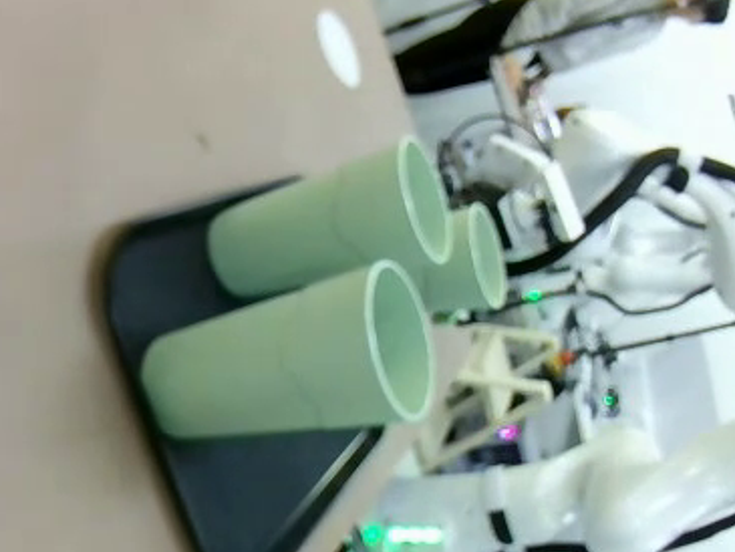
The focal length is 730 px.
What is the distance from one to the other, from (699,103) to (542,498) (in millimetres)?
2813

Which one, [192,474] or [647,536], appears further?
[647,536]

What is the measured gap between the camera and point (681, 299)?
2290 mm

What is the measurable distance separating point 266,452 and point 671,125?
10.361 feet

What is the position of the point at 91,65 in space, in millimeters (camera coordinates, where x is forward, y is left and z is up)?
(453, 179, 144)

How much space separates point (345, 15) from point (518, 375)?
5.026ft

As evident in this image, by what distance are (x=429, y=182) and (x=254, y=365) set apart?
0.679 feet

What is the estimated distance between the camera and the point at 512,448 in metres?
3.19

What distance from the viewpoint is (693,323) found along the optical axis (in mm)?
2773

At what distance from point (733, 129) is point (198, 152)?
10.974 feet

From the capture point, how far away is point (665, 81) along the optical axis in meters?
3.09

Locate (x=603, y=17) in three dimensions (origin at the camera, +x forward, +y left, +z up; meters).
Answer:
(2.299, -0.803, 0.875)

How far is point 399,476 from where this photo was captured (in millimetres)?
1050

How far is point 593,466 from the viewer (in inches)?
35.90

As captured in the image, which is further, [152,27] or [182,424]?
[152,27]

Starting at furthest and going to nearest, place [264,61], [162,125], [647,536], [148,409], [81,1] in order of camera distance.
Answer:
1. [647,536]
2. [264,61]
3. [162,125]
4. [81,1]
5. [148,409]

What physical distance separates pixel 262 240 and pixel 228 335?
0.378 feet

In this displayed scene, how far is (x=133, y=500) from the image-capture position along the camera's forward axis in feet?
1.30

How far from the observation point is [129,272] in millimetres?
443

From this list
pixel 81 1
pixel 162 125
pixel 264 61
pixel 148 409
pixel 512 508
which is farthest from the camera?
pixel 512 508

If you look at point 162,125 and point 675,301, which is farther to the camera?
point 675,301

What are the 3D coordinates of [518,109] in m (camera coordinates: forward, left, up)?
(2.250, -0.479, 0.524)

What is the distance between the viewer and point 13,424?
1.089ft
